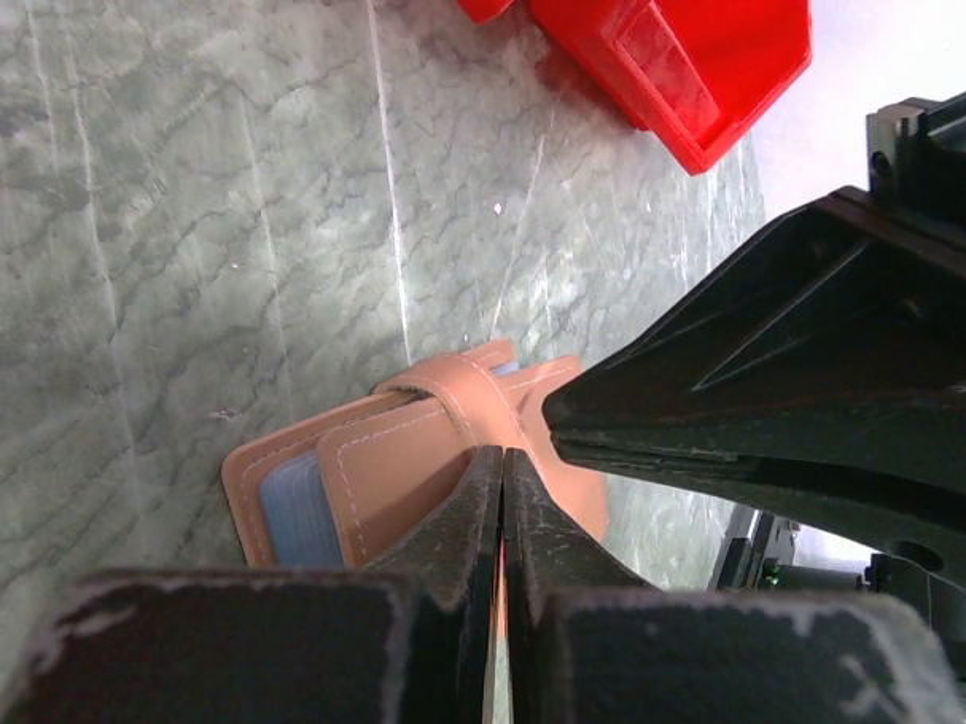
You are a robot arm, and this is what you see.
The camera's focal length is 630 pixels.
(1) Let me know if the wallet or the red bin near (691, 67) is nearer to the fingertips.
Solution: the wallet
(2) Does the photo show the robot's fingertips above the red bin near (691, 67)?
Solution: no
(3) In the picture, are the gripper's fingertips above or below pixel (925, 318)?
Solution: below
